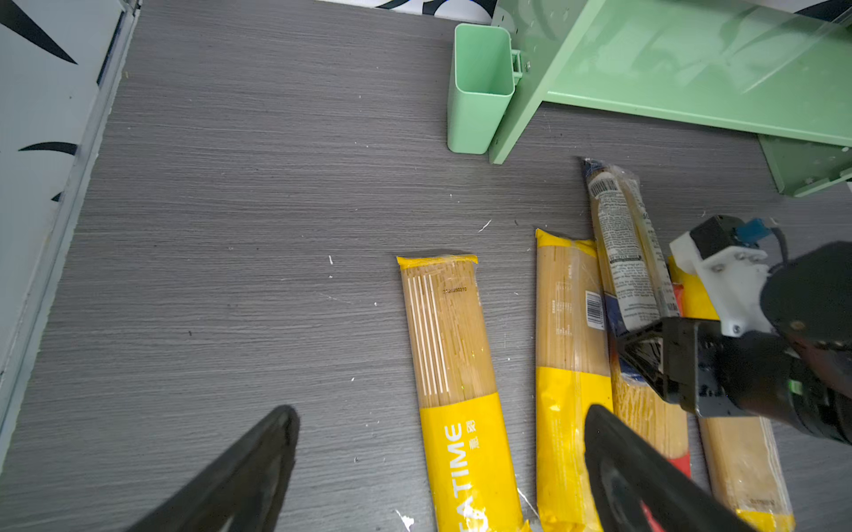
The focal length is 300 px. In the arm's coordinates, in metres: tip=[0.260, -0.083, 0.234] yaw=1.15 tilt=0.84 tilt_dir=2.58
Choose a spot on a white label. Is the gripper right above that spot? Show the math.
White label: pixel (593, 298)
Where the gripper would land: (399, 392)
Gap right in the picture ≈ 0.215 m
Gap up in the picture ≈ 0.090 m
Picture right, in the arm's axes = (cos(yaw), sin(yaw)) = (cos(1.15), sin(1.15)) = (0.408, 0.913)
Picture up, in the arm's axes = (-sin(yaw), cos(yaw)) = (-0.913, 0.408)
Move = gap right * picture right + gap up * picture up = 0.215 * (0.408, 0.913) + 0.090 * (-0.913, 0.408) = (0.006, 0.233) m
New position = tip + move = (0.260, -0.083) + (0.006, 0.233) = (0.266, 0.150) m
Length of the move = sqrt(0.006^2 + 0.233^2) = 0.233 m
Lined up (within 0.02 m)? 0.233 >= 0.02, so no
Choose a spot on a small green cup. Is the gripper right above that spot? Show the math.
Small green cup: pixel (486, 61)
Where the gripper would land: (399, 392)
Gap right in the picture ≈ 0.089 m
Gap up in the picture ≈ 0.347 m
Picture right, in the arm's axes = (cos(yaw), sin(yaw)) = (cos(1.15), sin(1.15)) = (0.408, 0.913)
Picture up, in the arm's axes = (-sin(yaw), cos(yaw)) = (-0.913, 0.408)
Move = gap right * picture right + gap up * picture up = 0.089 * (0.408, 0.913) + 0.347 * (-0.913, 0.408) = (-0.280, 0.223) m
New position = tip + move = (0.260, -0.083) + (-0.280, 0.223) = (-0.020, 0.140) m
Length of the move = sqrt((-0.280)^2 + 0.223^2) = 0.358 m
Lined up (within 0.02 m)? 0.358 >= 0.02, so no
